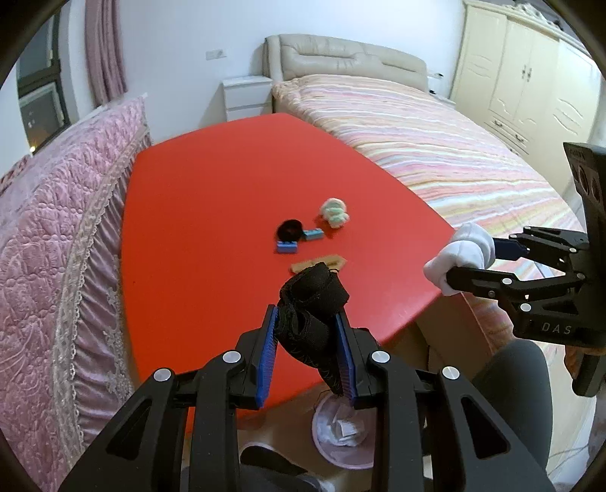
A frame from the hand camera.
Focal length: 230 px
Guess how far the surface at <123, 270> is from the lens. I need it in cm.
Close to 27.1 centimetres.

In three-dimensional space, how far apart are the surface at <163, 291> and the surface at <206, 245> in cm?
Looks like 9.1 centimetres.

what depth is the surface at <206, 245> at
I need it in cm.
Close to 31.0 centimetres.

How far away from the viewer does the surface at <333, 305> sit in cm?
Looks like 11.4 centimetres.

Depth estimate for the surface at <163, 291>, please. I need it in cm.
Roughly 25.8 centimetres.

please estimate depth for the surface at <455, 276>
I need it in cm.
About 14.1 centimetres.

